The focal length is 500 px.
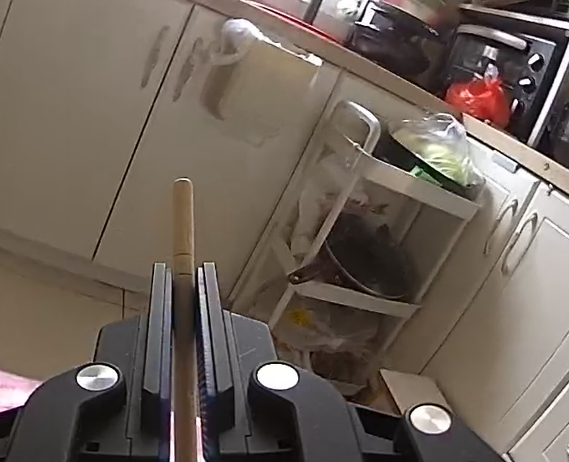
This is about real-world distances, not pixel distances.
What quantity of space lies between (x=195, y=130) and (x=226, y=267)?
38.0 cm

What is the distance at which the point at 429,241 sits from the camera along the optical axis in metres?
1.232

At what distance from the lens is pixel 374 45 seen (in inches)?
57.43

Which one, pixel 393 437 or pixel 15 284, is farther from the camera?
pixel 15 284

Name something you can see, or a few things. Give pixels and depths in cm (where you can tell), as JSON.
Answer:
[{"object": "cluttered counter", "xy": [544, 48], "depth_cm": 119.5}, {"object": "wooden chopstick", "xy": [183, 218]}]

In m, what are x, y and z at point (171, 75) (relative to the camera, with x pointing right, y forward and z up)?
(-0.237, 1.006, 0.331)

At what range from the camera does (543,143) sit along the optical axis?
118.9 cm

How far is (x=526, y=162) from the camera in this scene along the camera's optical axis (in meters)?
1.022

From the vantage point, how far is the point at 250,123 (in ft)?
3.278

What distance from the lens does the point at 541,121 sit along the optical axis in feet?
3.881

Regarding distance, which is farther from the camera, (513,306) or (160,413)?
(513,306)

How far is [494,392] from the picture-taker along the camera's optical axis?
0.932 meters

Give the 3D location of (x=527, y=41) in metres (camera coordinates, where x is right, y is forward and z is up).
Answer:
(0.731, 1.252, 0.500)

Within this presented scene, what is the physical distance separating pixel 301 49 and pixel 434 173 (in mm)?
395

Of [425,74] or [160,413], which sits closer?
[160,413]

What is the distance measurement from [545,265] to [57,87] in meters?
1.087

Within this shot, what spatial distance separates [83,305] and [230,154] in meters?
0.511

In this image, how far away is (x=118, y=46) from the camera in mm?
947
